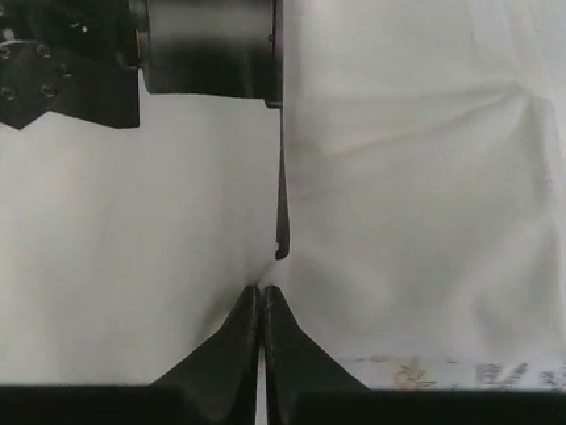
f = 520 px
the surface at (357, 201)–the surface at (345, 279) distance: 2.3 centimetres.
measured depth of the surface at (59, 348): 14.9 centimetres.
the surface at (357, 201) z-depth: 15.1 centimetres.
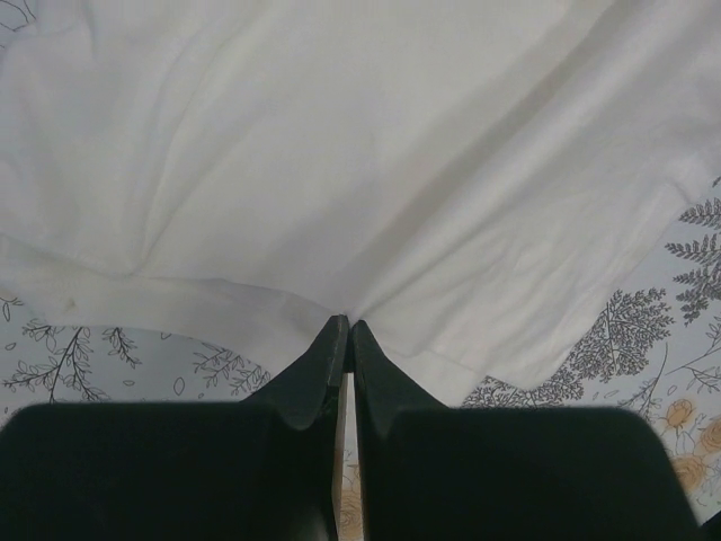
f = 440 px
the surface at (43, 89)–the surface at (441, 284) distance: 18.3 centimetres.
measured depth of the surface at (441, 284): 21.1 centimetres.
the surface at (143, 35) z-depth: 16.5 centimetres.
